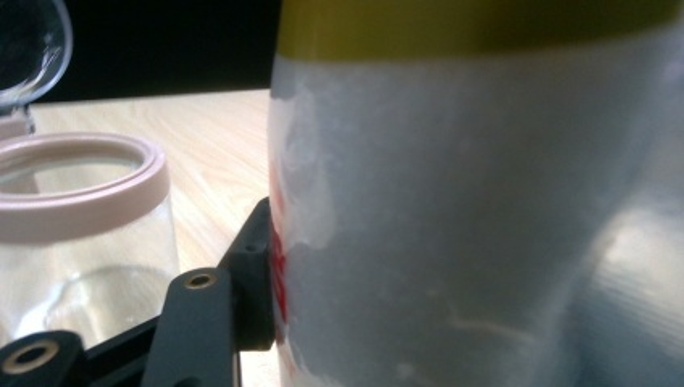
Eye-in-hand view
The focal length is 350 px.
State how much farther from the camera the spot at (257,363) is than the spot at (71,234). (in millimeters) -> 50 millimetres.
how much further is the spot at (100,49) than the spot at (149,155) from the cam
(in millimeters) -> 387 millimetres.
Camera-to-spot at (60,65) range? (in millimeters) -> 184 millimetres.
